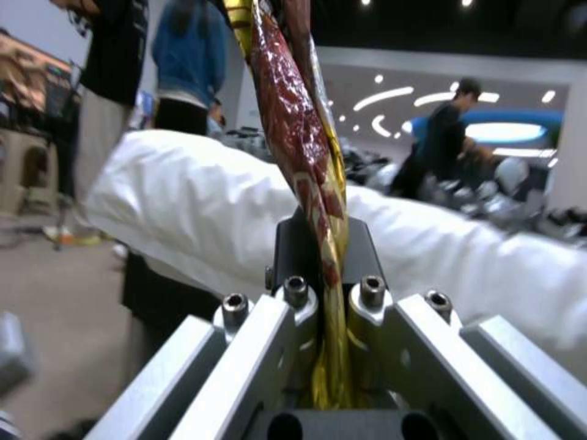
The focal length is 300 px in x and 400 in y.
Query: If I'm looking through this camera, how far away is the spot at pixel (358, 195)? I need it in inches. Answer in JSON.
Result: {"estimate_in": 20.5}
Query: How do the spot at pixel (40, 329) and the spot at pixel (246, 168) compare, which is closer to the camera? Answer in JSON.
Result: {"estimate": "spot at pixel (246, 168)"}
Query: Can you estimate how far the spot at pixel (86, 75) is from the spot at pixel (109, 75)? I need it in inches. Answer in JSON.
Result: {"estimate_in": 5.4}
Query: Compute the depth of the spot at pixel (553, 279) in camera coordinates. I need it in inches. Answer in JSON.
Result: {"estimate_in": 14.8}
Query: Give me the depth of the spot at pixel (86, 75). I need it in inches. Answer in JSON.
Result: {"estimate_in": 59.8}
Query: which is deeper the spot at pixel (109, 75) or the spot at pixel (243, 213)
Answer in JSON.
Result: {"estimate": "spot at pixel (109, 75)"}
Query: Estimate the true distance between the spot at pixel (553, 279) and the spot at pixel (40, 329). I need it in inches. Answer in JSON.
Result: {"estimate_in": 51.5}
